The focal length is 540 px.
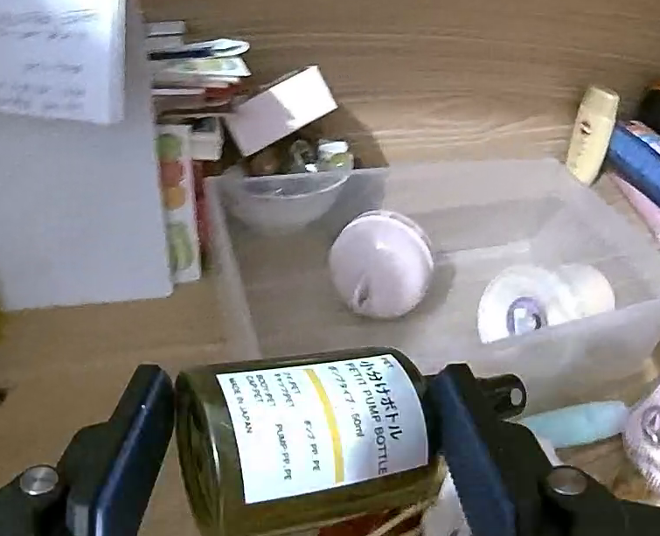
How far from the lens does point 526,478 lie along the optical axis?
0.08 m

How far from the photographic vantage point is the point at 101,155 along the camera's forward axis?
269 mm

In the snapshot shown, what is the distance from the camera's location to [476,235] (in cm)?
39.5

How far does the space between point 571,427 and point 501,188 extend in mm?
183

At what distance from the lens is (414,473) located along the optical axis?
10.6 cm

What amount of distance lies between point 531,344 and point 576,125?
13.49 inches

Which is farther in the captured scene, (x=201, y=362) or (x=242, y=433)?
(x=201, y=362)

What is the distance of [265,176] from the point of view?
0.35 meters

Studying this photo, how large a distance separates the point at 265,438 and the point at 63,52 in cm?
18.4

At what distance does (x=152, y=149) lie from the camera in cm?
27.5

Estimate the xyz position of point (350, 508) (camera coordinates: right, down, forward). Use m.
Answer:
(0.005, 0.050, 0.103)

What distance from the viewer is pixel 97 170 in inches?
10.77

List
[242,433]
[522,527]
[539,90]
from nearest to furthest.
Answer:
[522,527] < [242,433] < [539,90]

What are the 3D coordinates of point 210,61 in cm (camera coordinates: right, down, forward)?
(-7.1, -12.2, 29.8)

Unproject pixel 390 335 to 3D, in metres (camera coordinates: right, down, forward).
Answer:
(0.037, 0.041, 0.326)

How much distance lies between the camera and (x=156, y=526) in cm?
21.5

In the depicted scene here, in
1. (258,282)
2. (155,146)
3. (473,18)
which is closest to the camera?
(155,146)

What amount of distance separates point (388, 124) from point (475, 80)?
92 millimetres

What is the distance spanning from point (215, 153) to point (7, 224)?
0.13m

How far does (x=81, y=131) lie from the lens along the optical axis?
0.843ft

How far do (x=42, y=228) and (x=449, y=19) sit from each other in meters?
0.35

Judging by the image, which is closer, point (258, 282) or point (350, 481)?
point (350, 481)
